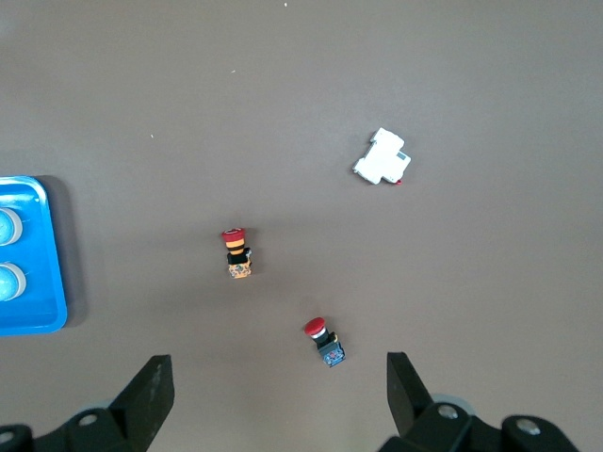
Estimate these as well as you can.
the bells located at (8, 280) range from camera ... 23.4 in
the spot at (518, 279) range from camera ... 24.1 in
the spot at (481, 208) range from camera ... 23.4 in
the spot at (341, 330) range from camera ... 24.8 in
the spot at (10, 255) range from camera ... 24.3 in
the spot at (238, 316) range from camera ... 24.8 in
